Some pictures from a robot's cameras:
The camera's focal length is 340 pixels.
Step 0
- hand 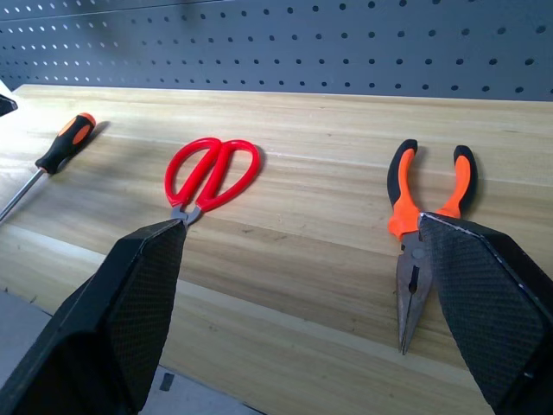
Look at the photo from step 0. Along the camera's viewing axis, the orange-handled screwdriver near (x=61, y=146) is 38.3 centimeters out.
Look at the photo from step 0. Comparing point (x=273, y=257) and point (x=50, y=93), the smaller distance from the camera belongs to point (x=273, y=257).
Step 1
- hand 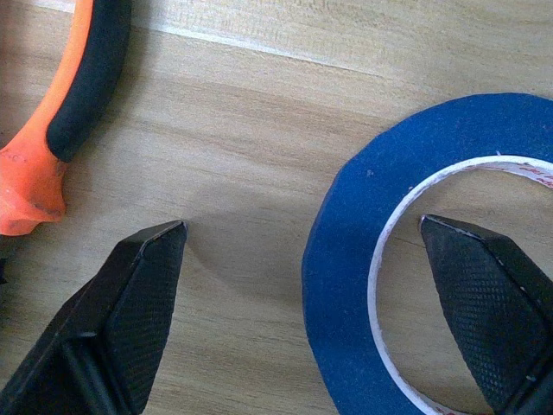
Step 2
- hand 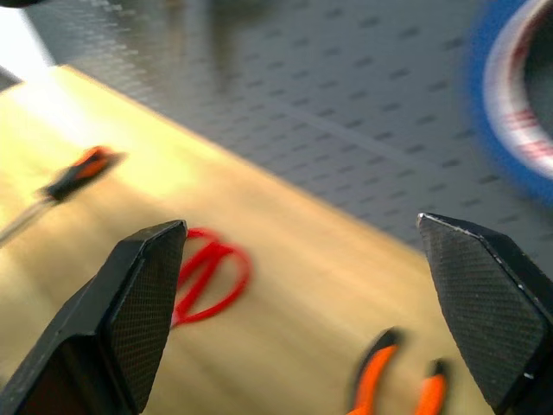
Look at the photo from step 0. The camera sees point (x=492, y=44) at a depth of 27.0 centimeters.
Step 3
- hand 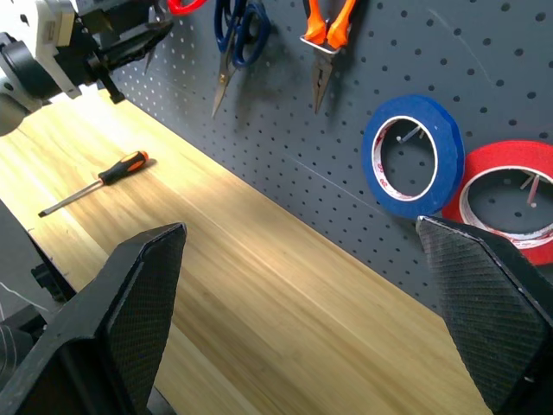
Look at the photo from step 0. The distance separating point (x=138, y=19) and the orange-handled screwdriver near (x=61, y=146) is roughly 17.2 centimeters.
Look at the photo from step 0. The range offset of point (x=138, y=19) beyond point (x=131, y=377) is 32.8 centimeters.
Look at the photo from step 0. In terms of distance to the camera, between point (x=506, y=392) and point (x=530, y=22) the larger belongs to point (x=530, y=22).
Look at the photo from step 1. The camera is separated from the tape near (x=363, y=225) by 9.6 centimeters.
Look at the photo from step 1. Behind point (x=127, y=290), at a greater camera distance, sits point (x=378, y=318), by 4.2 centimeters.
